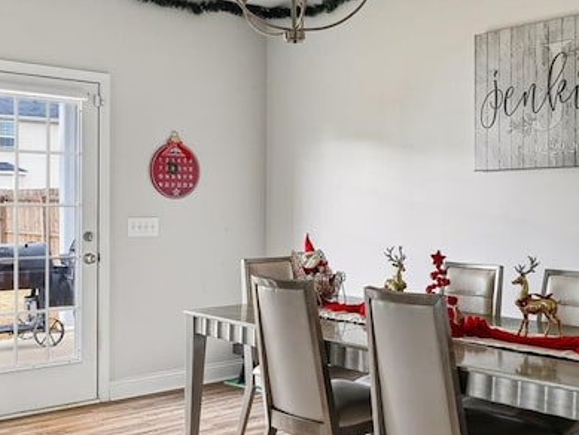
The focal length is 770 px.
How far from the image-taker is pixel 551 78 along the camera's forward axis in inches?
148

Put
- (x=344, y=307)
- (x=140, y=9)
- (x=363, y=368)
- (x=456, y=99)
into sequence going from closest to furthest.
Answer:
1. (x=363, y=368)
2. (x=344, y=307)
3. (x=456, y=99)
4. (x=140, y=9)

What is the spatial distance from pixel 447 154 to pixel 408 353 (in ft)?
7.02

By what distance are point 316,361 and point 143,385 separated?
8.47ft

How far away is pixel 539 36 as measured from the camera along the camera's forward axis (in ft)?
12.5

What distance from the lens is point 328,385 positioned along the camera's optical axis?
285 centimetres

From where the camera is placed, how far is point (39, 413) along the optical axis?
4.69 meters

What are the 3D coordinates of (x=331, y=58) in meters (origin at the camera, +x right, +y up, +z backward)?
(0.28, 1.06, -5.13)

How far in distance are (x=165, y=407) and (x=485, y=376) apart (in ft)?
9.48

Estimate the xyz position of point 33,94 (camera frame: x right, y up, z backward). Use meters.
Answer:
(-1.49, 0.72, -4.63)

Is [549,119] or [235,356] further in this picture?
[235,356]

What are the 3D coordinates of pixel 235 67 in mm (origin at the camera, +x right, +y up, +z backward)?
(-377, 1062, -5517)

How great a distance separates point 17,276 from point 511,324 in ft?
9.50

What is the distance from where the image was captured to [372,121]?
15.9 ft

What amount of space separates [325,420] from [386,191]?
2.14 metres

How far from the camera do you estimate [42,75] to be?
15.3 feet

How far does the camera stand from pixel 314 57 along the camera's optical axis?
5.26 m

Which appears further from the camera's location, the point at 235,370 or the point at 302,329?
the point at 235,370

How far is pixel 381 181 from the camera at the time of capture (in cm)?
478

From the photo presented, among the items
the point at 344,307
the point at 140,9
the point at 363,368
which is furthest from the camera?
the point at 140,9

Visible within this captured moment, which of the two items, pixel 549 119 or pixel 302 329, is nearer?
pixel 302 329

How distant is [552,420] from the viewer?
2.82m

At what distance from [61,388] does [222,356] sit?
1.15m
